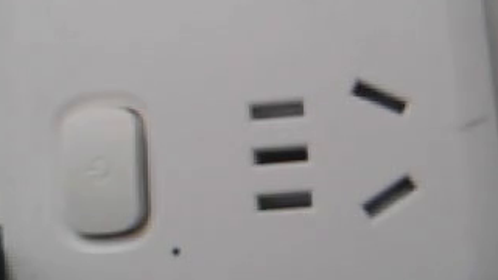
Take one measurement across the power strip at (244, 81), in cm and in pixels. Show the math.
Physical span ≈ 6.5 cm
Endpoints: (12, 88), (490, 75)
Span in the image = √((490 − 12)² + (88 − 75)²) = 478 px
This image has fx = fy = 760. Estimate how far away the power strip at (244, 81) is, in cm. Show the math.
Distance = focal length × physical span ÷ span in the image = 760 × 6.5 ÷ 478 = 10.3 cm
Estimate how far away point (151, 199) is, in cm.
10.2
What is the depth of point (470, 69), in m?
0.10
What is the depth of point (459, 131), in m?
0.10
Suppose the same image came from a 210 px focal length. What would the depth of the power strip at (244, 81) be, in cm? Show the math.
Distance = focal length × physical span ÷ span in the image = 210 × 6.5 ÷ 478 = 2.9 cm
